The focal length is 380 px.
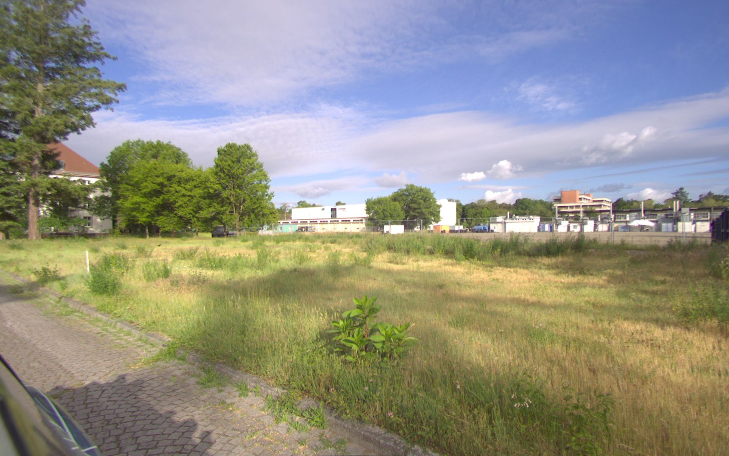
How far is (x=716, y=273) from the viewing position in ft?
31.6

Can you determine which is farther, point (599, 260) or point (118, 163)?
point (118, 163)

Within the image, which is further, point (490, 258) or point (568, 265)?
point (490, 258)

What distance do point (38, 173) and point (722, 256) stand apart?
52924mm

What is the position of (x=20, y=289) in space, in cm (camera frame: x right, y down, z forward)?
(-976, 177, 1093)

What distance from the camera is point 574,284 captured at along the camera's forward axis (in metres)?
9.38

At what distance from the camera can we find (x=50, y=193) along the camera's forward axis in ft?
119

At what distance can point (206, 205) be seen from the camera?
153ft

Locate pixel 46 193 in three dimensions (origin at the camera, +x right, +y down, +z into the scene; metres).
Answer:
(-29.58, -3.08, 35.82)

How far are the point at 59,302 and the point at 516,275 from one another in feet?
38.4

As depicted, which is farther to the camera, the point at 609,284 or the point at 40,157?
the point at 40,157

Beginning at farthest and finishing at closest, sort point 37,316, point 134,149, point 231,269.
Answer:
1. point 134,149
2. point 231,269
3. point 37,316

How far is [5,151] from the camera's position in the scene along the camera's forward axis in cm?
3785

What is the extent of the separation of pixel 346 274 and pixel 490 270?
4938mm

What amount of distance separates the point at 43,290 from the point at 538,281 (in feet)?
42.4

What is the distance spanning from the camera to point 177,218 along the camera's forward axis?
60.0 meters

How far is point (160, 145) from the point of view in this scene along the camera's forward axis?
233ft

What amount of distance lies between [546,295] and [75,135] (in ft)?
175

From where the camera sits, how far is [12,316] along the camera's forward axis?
23.1ft

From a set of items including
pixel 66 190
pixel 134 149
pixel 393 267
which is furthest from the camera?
pixel 134 149

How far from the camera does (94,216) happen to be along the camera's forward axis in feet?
217

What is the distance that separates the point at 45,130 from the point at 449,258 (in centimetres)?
4216

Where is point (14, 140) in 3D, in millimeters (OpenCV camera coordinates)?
(-39696, -9686, 43692)
